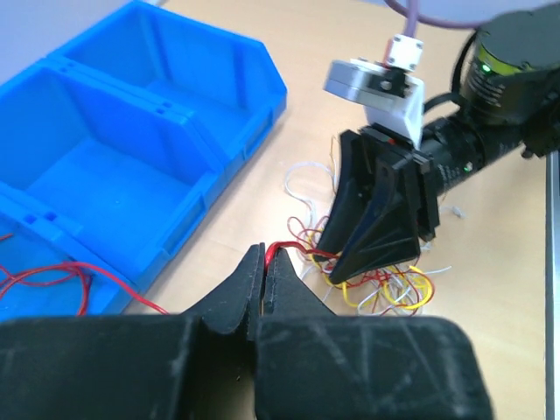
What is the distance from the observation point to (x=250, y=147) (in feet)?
1.408

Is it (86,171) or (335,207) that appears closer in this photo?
(335,207)

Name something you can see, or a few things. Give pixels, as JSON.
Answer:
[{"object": "loose red wire", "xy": [52, 281]}]

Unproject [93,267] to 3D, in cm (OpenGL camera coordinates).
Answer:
(-15.3, -4.2, -27.5)

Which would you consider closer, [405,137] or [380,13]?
[405,137]

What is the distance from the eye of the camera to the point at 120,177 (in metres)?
0.434

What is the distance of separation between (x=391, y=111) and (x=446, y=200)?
9.31 inches

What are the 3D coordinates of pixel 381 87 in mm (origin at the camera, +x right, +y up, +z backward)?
(66, 86, -230)

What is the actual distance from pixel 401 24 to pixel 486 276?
1.668ft

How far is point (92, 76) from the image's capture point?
0.370m

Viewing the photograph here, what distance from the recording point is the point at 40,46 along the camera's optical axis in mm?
508

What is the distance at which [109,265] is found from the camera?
0.284 m

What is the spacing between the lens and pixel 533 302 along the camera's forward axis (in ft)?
1.192

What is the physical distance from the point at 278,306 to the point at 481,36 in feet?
0.791

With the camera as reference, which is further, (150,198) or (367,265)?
(150,198)

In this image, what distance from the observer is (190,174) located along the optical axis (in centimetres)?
40.5

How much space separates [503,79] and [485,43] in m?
0.026

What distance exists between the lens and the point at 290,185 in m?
0.438
